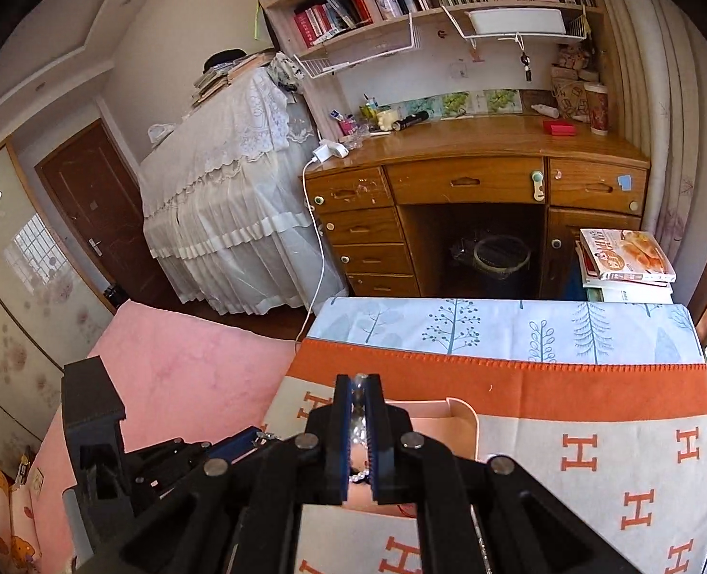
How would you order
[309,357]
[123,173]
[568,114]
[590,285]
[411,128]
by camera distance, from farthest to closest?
[123,173] > [411,128] > [568,114] > [590,285] > [309,357]

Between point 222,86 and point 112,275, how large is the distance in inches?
91.88

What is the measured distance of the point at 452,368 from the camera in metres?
0.353

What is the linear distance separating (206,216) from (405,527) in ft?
4.742

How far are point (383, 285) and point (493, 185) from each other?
66.2 cm

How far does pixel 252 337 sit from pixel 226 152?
2.816 ft

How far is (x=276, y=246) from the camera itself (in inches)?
48.59

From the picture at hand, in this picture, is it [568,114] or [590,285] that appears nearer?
[590,285]

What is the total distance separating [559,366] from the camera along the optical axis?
289 mm

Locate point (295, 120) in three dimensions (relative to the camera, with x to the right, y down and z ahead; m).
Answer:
(-0.240, -0.698, 1.069)

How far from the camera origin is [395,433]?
8.2 cm

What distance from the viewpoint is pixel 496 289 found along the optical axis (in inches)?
42.14

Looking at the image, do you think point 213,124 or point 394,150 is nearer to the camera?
point 394,150

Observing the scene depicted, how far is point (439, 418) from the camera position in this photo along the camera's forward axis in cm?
30.8

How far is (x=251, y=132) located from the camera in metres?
1.028

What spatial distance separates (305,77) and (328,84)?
210 millimetres

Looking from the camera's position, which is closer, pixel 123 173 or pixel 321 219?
pixel 321 219

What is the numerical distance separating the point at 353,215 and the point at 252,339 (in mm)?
580

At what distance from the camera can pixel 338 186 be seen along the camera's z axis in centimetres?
98.9

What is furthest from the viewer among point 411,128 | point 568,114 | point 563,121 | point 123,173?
point 123,173

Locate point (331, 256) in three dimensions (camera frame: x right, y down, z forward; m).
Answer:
(-0.102, -0.141, 1.337)

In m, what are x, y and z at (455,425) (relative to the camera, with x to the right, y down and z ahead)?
(0.118, 0.157, 0.294)

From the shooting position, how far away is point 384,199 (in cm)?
96.0
